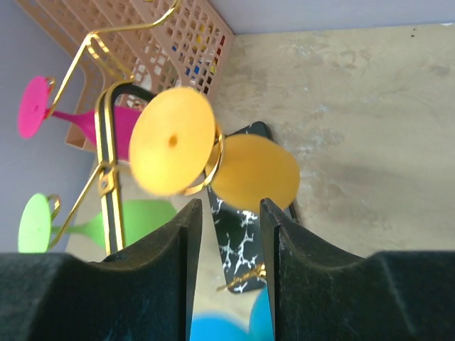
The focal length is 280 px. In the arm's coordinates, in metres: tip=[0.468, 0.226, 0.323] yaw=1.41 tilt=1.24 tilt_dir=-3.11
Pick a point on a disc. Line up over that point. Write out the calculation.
Disc: at (258, 170)
Spot straight below the gripper: (337, 237)
Gap right in the image: about -0.025 m
Gap up in the image: about 0.048 m
Image right, in the arm's axes = (cos(yaw), sin(yaw)) = (cos(1.41), sin(1.41)) = (0.160, 0.987)
Image up, in the arm's axes = (-sin(yaw), cos(yaw)) = (-0.987, 0.160)
Move = gap right * image right + gap up * image up = -0.025 * (0.160, 0.987) + 0.048 * (-0.987, 0.160) = (-0.051, -0.017) m
New position = tip + move = (0.468, 0.226) + (-0.051, -0.017) = (0.417, 0.209) m
Length of the move = sqrt((-0.051)^2 + (-0.017)^2) = 0.054 m
Lined up before moving (within 0.02 m)? 0.054 >= 0.02, so no
